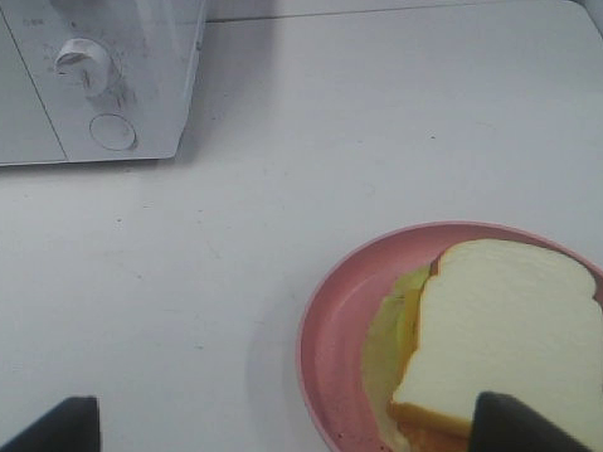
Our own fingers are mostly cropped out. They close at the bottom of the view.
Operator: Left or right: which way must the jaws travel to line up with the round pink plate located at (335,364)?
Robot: right
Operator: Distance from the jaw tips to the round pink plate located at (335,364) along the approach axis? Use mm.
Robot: 252
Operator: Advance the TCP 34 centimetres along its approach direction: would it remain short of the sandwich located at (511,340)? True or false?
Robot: False.
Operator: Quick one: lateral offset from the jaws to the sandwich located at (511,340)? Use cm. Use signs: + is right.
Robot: +13.0
